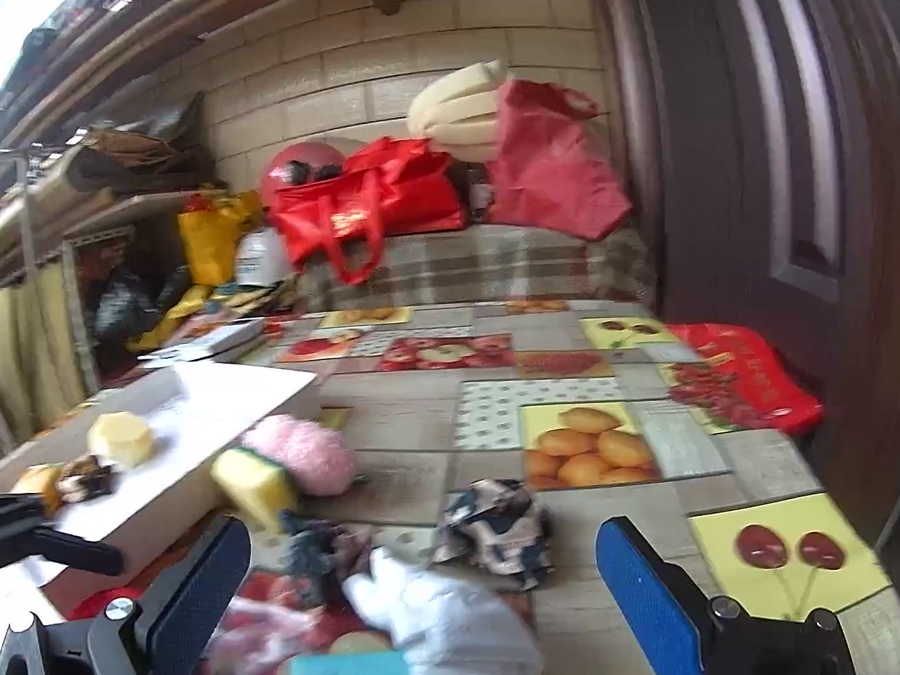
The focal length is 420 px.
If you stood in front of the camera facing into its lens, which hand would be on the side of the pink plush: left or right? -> right
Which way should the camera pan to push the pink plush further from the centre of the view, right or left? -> right
